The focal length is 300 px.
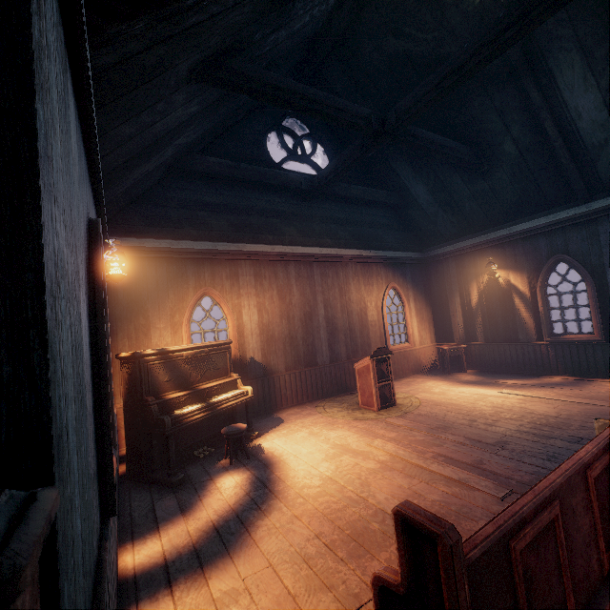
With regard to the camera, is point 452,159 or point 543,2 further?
point 452,159

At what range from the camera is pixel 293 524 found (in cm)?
308

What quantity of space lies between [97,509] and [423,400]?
6.55 m

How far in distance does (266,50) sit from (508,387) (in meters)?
8.82

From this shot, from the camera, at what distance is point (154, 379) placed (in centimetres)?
460

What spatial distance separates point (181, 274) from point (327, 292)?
12.9ft

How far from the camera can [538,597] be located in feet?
4.01

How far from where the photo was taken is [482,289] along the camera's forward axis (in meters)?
9.46

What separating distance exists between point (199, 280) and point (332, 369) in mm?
4209

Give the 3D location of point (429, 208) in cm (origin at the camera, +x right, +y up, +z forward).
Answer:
(400, 311, 981)

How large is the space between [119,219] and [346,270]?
19.3ft

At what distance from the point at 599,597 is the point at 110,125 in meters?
5.59

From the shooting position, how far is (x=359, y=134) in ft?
30.0

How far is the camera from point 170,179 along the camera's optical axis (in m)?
6.88

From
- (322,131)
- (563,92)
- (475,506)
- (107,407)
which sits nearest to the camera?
(107,407)

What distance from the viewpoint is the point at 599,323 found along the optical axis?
7.15 m

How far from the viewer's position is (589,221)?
7258 mm

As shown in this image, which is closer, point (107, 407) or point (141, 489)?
point (107, 407)

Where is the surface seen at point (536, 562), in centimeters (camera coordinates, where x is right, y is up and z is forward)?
(94, -105, 125)

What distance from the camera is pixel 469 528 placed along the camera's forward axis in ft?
9.07

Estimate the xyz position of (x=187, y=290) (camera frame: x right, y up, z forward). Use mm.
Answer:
(-2608, 327, 6758)

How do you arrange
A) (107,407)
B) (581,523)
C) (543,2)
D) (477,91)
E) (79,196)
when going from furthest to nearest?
(477,91), (543,2), (107,407), (79,196), (581,523)

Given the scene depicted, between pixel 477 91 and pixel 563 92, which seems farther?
pixel 477 91
